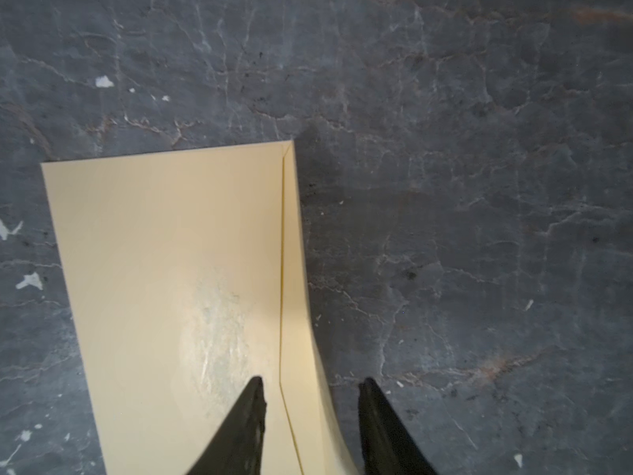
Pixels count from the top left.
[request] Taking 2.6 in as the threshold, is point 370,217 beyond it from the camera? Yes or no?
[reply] Yes.
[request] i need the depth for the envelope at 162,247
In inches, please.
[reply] That's 4.8 in.
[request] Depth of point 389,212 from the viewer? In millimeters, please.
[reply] 130 mm or so.
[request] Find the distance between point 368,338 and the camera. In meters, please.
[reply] 0.137 m.
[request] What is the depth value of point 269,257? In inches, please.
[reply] I'd estimate 5.0 in.
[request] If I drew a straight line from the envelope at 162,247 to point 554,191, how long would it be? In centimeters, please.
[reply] About 19.4 cm apart.
